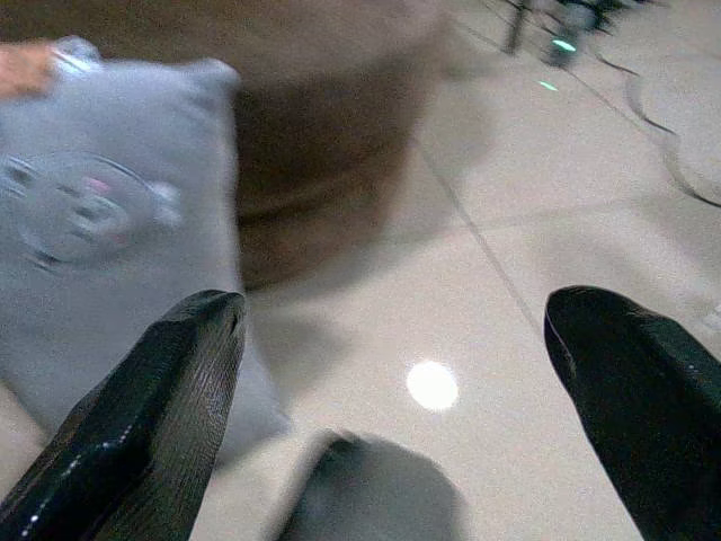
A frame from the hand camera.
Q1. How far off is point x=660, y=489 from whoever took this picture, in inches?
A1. The distance between the lens and point x=660, y=489 is 2.7 inches.

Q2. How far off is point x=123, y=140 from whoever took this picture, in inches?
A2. The distance between the lens and point x=123, y=140 is 11.2 inches.

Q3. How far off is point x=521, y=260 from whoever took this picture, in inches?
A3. The distance between the lens and point x=521, y=260 is 31.8 inches.

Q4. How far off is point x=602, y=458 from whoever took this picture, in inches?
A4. The distance between the lens and point x=602, y=458 is 3.3 inches.

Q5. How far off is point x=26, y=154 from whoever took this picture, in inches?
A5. The distance between the lens and point x=26, y=154 is 10.8 inches.

